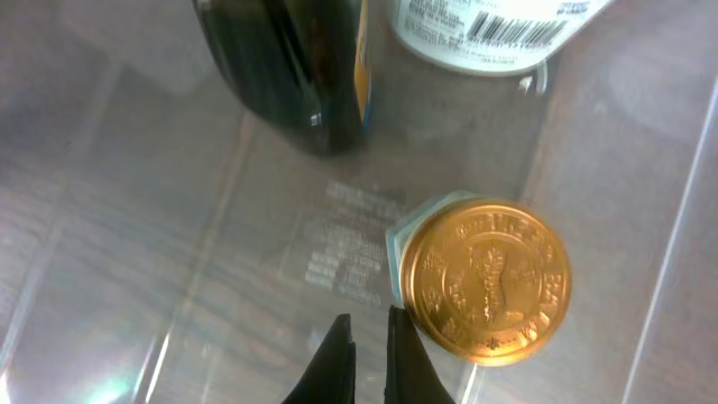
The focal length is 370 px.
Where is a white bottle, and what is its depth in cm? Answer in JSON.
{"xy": [482, 37], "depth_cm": 11.4}
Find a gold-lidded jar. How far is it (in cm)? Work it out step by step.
Pixel: (485, 275)
Edge pixels: (434, 340), (538, 218)
Size in pixels = sqrt((538 - 434)^2 + (340 - 218)^2) = 160 px
Real size: about 4.2 cm
Distance from the camera = focal length * real size / size in pixels = 370 * 4.2 / 160 = 9.7 cm
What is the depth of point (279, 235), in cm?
14.5
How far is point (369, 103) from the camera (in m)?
0.143
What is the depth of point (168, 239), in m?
0.146
